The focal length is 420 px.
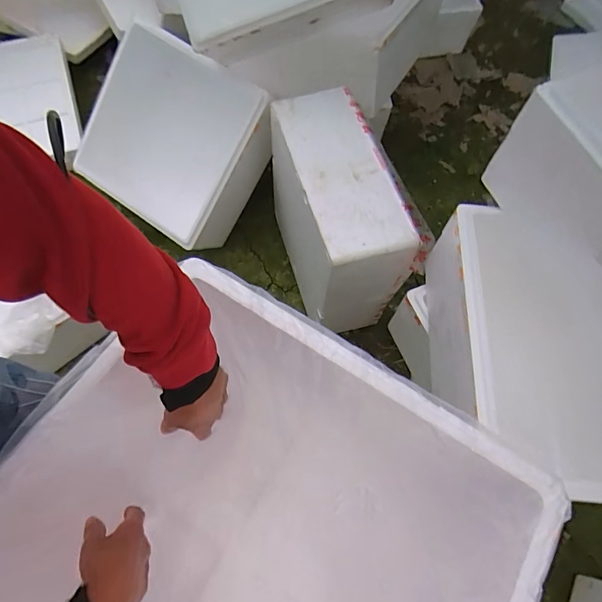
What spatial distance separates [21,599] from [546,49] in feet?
7.654

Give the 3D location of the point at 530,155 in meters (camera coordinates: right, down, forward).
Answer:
(0.368, -0.233, 0.678)

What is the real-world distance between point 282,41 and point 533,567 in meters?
1.142

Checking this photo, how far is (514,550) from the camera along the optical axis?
0.381 m

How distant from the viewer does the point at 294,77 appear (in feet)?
3.848

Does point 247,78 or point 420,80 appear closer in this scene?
point 247,78

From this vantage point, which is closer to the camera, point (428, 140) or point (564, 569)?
point (564, 569)

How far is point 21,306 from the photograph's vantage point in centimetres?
98.7

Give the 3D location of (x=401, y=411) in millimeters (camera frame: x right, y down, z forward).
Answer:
(102, 113, 430)

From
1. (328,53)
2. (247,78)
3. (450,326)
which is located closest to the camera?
(450,326)

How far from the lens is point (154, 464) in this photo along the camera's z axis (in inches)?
20.72

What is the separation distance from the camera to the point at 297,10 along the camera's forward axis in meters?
0.923

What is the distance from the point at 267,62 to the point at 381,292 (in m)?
0.676

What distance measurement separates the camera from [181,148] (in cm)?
154.6

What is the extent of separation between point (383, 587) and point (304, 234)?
38.95 inches

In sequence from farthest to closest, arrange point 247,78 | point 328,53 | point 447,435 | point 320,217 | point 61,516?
point 247,78, point 328,53, point 320,217, point 61,516, point 447,435

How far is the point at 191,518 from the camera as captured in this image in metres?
0.533

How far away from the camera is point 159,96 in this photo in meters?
1.403

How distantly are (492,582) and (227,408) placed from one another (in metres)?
0.328

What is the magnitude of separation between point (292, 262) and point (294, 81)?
513mm

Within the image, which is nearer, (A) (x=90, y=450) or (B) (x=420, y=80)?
(A) (x=90, y=450)

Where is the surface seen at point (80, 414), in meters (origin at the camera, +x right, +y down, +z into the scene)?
(-0.225, 0.115, 0.431)

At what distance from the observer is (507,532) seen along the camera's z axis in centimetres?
39.1
